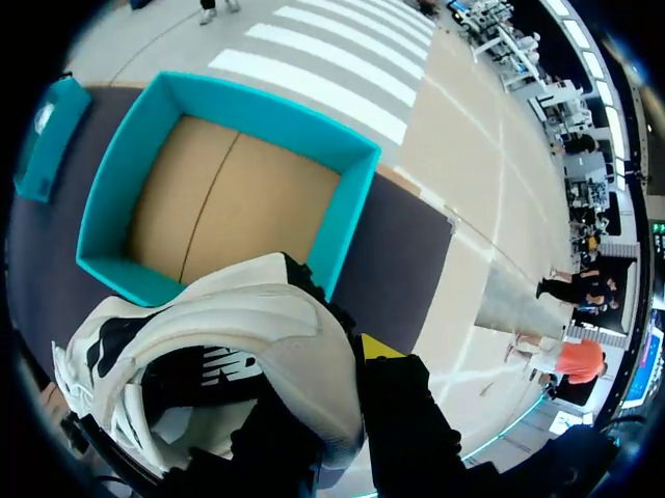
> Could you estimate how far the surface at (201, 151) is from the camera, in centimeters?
The distance from the camera to the surface at (201, 151) is 29.1 cm.
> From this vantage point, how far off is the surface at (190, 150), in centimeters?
The surface at (190, 150) appears at a camera distance of 28.3 cm.
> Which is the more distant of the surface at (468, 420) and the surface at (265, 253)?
Between the surface at (468, 420) and the surface at (265, 253), the object deeper in the scene is the surface at (468, 420).
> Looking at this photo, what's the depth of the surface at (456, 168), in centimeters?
The depth of the surface at (456, 168) is 152.6 cm.
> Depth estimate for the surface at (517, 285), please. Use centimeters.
The photo places the surface at (517, 285) at a depth of 209.0 cm.
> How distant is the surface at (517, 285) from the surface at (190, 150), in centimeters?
As the crow flies, the surface at (190, 150) to the surface at (517, 285) is 305.5 cm.
